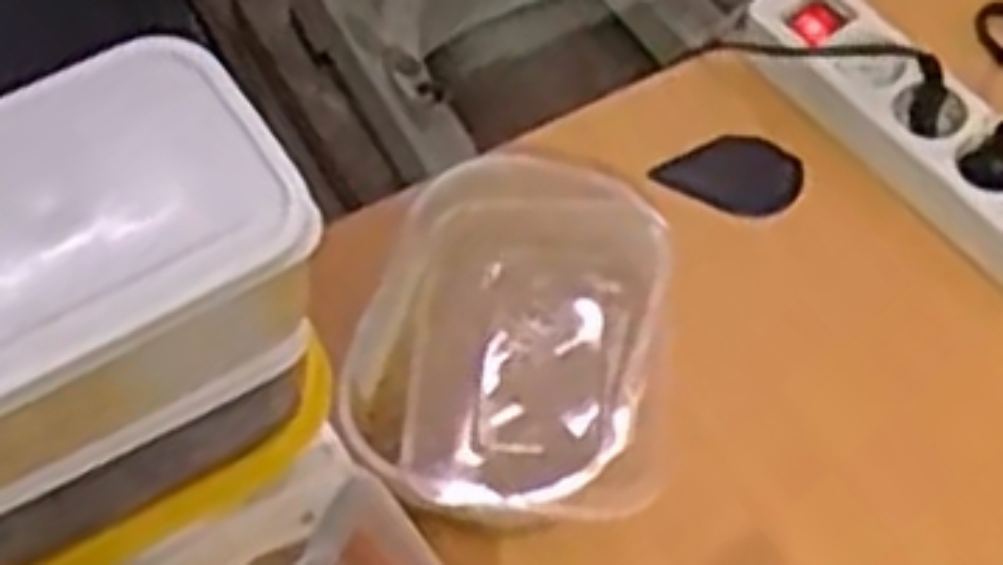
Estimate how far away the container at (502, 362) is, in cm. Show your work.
Edge pixels: (502, 152), (502, 529)
Actual size ≈ 18.1 cm
Apparent size = 529 - 152 = 377 px
Focal length ≈ 1800 px
Depth = focal length · actual size / apparent size = 1800 · 18.1 / 377 = 86.4 cm
